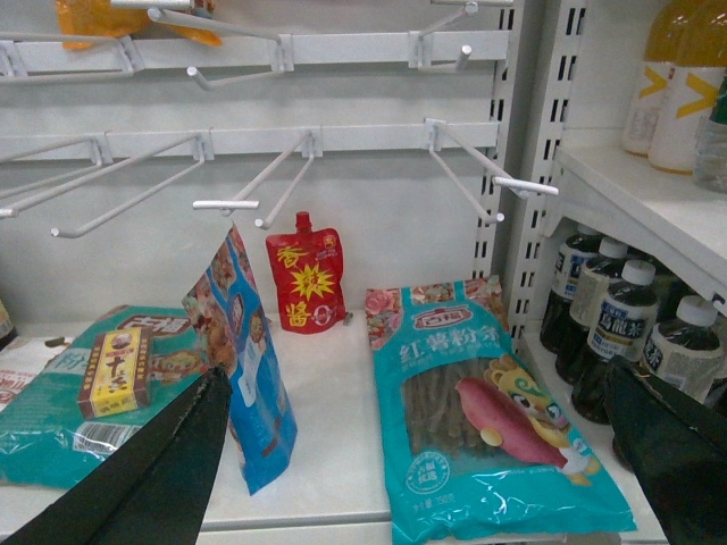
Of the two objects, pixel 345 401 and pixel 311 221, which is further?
pixel 311 221

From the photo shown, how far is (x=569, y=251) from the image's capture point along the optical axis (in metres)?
0.616

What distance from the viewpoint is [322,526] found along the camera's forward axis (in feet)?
1.335

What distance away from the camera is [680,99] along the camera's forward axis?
451 mm

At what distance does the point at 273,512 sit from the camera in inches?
16.21

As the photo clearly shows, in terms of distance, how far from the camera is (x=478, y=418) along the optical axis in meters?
0.446

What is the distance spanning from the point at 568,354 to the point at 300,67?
1.673 feet

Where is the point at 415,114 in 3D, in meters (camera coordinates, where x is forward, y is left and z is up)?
(0.566, -0.054, 0.210)

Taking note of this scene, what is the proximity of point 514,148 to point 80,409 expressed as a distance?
606 mm

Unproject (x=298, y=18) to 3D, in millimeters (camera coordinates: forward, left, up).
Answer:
(510, 83, 298)

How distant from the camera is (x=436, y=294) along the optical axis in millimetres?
668

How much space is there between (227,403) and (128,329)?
19.93 inches

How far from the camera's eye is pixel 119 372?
0.464 m

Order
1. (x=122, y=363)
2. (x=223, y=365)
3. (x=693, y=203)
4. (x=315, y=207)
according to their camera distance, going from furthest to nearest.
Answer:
(x=315, y=207) → (x=122, y=363) → (x=693, y=203) → (x=223, y=365)

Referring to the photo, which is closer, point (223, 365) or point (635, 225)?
point (223, 365)

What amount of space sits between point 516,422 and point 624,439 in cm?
37.6

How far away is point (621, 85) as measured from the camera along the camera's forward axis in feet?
1.828
